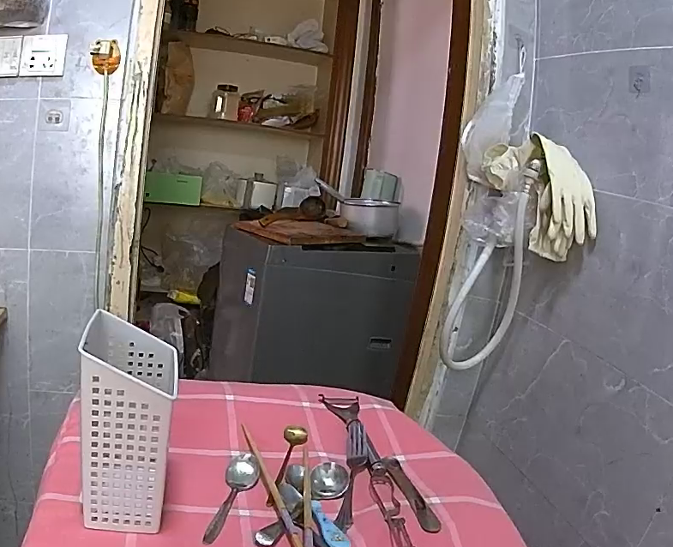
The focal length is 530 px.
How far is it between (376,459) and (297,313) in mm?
893

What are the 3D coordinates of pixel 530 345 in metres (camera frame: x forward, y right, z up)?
(1.086, 0.422, -0.130)

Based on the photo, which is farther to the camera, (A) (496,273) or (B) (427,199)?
(B) (427,199)

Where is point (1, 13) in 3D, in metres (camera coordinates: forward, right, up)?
(0.724, -0.532, 0.508)

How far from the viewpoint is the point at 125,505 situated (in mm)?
382

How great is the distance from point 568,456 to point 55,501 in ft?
2.918

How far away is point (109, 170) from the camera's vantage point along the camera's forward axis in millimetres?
911

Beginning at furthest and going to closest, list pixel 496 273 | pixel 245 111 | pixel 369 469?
pixel 245 111
pixel 496 273
pixel 369 469

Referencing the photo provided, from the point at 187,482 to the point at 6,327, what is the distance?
648mm

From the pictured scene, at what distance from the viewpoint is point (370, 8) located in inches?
83.67

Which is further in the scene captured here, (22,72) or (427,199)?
(427,199)

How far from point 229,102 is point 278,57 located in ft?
1.117

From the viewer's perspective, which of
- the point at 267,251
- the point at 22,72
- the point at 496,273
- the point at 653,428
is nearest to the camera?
the point at 653,428

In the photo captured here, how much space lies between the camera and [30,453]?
94.5cm

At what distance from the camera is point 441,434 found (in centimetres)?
125.4

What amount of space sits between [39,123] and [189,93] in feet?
4.689

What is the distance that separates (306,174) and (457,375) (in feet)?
4.146

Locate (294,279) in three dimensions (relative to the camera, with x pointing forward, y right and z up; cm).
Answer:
(144.4, -11.4, -1.6)

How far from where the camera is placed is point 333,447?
2.003 feet

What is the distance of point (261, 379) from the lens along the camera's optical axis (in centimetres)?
147.3

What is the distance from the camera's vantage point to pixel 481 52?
112.3 cm

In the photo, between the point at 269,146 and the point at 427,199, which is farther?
the point at 269,146

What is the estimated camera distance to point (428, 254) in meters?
1.275
